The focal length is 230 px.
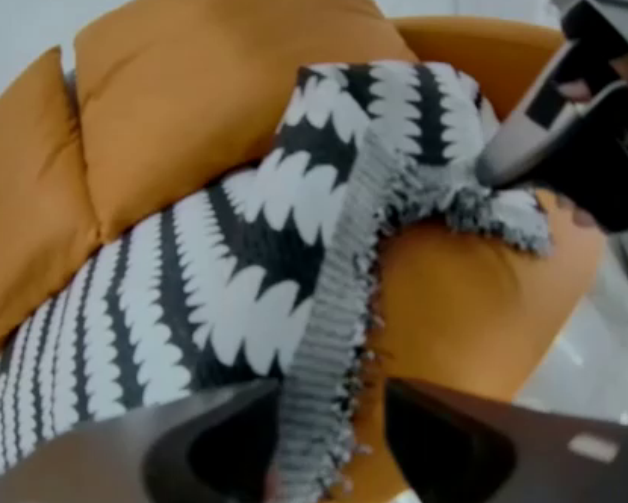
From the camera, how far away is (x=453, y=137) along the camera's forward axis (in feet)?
0.54

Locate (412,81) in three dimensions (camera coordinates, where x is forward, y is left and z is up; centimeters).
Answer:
(17.2, -8.5, 15.6)

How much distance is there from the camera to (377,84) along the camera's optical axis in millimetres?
169

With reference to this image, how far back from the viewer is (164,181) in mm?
228

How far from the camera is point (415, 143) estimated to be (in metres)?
0.17

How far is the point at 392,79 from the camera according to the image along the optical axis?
170mm

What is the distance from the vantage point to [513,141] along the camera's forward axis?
0.324 feet

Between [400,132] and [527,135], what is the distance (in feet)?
0.32

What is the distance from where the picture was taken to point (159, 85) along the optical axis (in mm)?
195

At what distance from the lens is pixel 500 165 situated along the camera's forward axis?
4.46 inches

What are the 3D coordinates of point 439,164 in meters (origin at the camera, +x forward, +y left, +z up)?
(0.161, -0.098, 0.071)

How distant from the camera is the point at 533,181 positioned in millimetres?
106

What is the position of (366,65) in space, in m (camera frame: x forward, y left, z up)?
(0.172, -0.044, 0.167)
